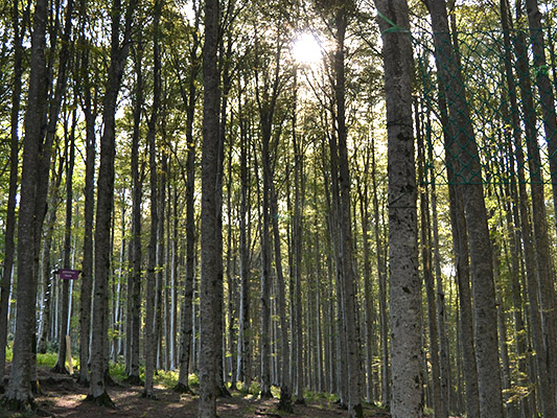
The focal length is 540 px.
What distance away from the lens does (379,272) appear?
63.1 feet

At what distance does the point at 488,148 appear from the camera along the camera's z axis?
16.7 feet

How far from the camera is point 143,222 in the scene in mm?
29192

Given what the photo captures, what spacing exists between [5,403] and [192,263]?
457 cm

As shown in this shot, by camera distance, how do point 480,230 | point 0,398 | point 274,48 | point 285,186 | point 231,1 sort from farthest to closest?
point 285,186, point 274,48, point 231,1, point 0,398, point 480,230

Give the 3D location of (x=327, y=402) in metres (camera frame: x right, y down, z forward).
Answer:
(1.77, 6.92, 19.08)

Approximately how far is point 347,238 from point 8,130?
32.6 ft

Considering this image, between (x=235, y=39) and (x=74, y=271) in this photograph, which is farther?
(x=235, y=39)

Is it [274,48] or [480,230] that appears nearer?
[480,230]

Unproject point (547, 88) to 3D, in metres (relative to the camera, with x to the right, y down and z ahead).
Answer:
(3.83, -1.72, 7.51)

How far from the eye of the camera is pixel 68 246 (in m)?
15.2

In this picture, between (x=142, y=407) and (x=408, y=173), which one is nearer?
(x=408, y=173)

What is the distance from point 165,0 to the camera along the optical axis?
486 inches

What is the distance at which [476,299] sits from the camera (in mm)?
6625

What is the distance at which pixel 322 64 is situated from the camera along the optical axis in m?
14.4

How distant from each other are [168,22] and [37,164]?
5074 mm

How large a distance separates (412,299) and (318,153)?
16.0m

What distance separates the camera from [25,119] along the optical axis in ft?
30.2

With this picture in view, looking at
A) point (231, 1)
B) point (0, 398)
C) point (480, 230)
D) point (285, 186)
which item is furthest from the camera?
point (285, 186)

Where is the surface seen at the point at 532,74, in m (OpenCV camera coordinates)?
(4.14, -2.19, 8.59)

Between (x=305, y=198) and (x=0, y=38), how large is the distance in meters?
14.4

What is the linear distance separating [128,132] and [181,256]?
11587 mm

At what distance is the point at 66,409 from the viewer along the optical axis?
373 inches
